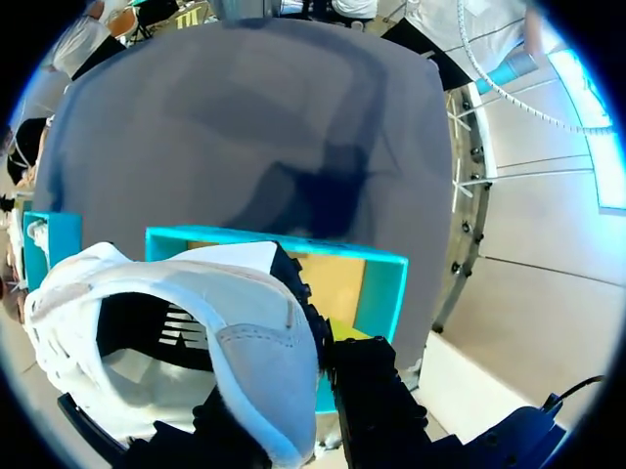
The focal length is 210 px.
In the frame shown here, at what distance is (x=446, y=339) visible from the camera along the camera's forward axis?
1.15 m

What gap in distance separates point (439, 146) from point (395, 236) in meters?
0.28

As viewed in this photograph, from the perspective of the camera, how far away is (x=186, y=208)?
0.35 meters

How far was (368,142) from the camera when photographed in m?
0.40

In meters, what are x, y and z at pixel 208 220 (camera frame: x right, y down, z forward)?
(-0.196, -0.036, 0.362)

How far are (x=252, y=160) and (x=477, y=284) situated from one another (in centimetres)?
160.7

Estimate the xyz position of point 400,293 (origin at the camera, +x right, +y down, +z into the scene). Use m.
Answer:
(0.131, 0.080, 0.278)

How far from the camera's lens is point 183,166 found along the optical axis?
345mm

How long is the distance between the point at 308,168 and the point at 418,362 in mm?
590

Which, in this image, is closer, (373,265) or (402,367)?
(373,265)

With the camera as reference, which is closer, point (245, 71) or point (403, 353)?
point (245, 71)

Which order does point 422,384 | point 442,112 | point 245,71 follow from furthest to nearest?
point 422,384 > point 442,112 > point 245,71

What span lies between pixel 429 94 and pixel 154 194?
29.64 inches

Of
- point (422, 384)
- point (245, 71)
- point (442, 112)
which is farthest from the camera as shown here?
point (422, 384)

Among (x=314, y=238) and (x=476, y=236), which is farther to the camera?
(x=476, y=236)

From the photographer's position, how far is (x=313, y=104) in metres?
0.37

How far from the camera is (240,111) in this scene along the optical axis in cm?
35.4

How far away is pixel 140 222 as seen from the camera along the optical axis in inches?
13.29

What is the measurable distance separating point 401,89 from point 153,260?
25.54 inches

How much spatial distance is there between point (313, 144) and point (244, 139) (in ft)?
0.46

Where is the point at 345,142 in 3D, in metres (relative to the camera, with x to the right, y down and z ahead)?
(0.071, -0.200, 0.389)

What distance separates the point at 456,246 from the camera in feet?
4.39

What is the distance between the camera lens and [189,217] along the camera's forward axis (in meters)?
0.36
